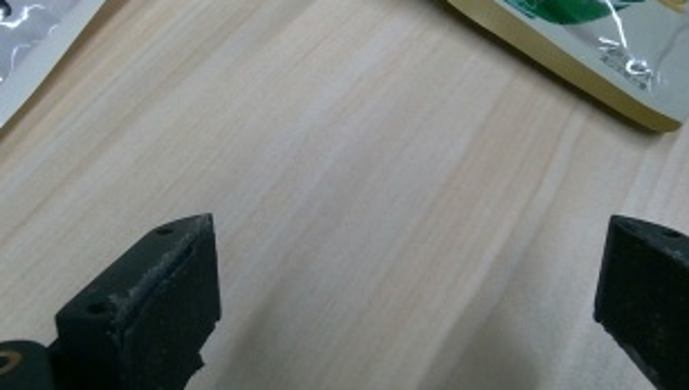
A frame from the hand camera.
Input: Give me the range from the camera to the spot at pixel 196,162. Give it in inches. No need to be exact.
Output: 5
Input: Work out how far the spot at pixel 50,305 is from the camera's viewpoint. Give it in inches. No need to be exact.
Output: 5
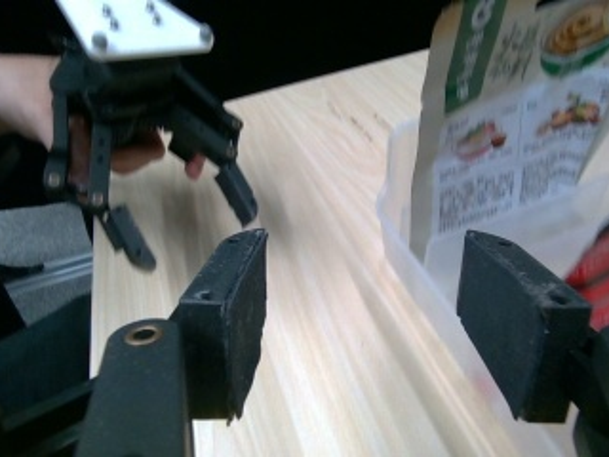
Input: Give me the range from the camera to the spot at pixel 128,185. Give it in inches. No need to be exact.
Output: 15
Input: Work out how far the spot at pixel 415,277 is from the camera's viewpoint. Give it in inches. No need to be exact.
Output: 9
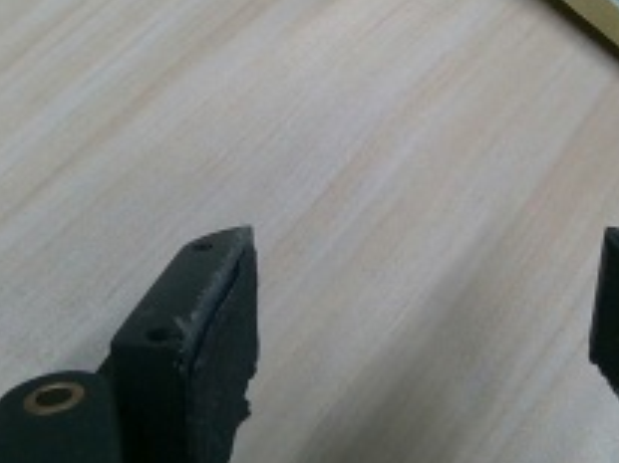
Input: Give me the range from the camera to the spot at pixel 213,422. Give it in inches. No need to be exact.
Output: 3
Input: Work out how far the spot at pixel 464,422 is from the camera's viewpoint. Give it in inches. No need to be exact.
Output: 5
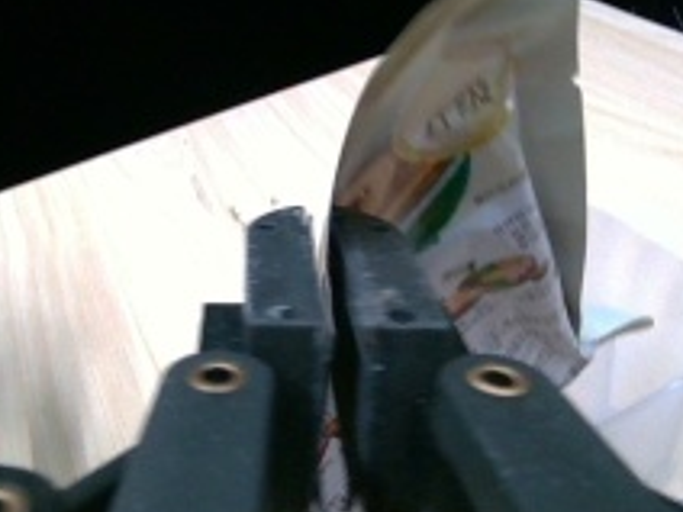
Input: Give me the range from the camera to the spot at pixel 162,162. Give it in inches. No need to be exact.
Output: 18
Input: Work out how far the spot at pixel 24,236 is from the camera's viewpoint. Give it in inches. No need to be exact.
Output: 16
